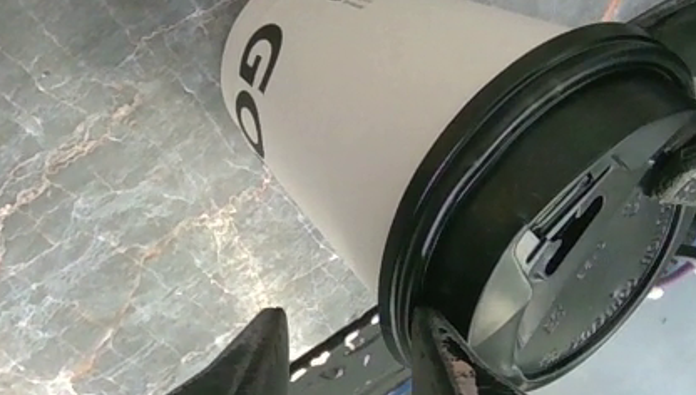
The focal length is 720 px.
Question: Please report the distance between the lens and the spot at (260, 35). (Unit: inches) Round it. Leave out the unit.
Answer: 8

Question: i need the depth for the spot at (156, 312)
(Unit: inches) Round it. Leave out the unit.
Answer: 10

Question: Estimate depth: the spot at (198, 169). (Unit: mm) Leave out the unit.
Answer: 233

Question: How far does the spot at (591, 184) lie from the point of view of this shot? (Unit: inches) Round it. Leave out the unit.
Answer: 5

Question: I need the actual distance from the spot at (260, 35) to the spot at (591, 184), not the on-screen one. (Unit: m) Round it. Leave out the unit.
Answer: 0.10

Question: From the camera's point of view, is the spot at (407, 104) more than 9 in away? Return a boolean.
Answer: False

